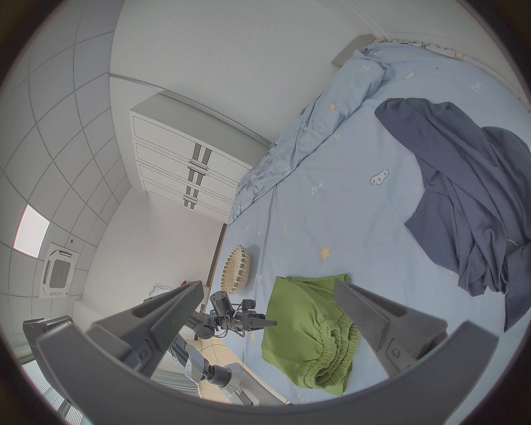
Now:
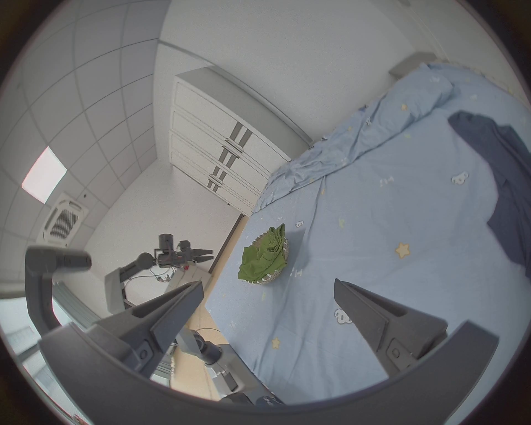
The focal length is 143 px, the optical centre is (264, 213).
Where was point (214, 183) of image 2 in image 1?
[189, 201]
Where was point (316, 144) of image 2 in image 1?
[270, 150]
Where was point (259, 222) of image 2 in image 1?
[233, 233]
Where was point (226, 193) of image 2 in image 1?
[203, 208]
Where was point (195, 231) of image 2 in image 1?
[184, 252]
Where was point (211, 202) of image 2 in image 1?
[192, 219]
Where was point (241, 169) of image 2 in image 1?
[211, 184]
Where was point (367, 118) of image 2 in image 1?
[303, 124]
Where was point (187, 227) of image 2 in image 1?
[175, 250]
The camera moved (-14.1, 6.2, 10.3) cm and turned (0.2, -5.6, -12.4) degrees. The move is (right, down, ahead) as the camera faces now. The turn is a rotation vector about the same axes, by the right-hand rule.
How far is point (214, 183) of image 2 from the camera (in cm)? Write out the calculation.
In image 1: (189, 201)
Lens distortion: too large to triangulate
Depth ≈ 226.2 cm
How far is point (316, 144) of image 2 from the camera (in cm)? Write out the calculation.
In image 1: (270, 150)
Lens distortion: too large to triangulate
Depth ≈ 105.3 cm
